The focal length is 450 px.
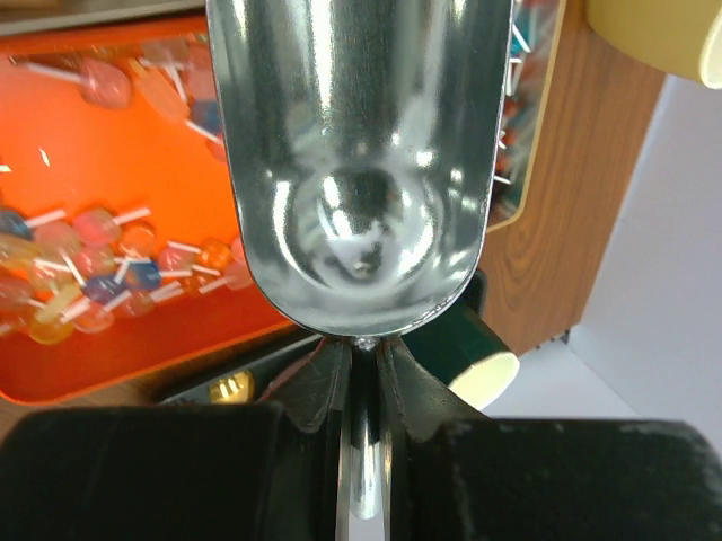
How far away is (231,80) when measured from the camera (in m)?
0.09

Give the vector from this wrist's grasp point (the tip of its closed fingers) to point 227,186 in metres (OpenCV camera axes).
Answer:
(-0.089, -0.075, 0.130)

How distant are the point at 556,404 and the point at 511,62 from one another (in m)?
0.54

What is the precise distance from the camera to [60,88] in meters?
0.21

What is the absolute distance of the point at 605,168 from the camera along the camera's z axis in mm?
462

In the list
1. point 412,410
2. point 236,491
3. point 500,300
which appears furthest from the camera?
point 500,300

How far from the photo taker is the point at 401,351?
0.374 feet

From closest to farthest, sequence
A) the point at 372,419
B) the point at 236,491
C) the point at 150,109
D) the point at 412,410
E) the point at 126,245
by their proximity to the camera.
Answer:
the point at 236,491
the point at 412,410
the point at 372,419
the point at 150,109
the point at 126,245

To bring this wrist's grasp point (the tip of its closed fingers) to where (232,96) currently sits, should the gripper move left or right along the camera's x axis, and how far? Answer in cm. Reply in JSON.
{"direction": "left", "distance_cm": 2.7}

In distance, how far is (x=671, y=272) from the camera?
502 mm

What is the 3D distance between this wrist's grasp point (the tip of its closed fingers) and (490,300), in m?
0.40

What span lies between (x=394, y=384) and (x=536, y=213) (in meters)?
0.41

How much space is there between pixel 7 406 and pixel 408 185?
0.35 m

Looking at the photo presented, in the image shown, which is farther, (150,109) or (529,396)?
(529,396)

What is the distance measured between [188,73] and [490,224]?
0.24 meters

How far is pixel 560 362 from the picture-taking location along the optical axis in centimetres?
72.4

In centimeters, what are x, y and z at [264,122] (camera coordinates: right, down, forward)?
(-2.2, -3.2, 9.2)

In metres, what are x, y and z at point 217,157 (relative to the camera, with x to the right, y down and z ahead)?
(-0.092, -0.072, 0.265)

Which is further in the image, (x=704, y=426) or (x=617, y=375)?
(x=617, y=375)

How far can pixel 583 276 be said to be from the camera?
1.941ft

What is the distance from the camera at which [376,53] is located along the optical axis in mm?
89

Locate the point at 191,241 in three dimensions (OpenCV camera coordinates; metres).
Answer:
(-0.118, -0.024, 0.291)

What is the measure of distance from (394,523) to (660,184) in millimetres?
530

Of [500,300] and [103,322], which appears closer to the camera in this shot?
[103,322]

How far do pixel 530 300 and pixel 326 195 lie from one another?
1.689 ft

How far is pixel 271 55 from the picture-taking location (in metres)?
0.09

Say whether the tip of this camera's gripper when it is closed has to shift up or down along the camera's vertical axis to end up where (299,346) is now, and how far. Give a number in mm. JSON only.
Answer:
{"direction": "down", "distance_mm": 41}
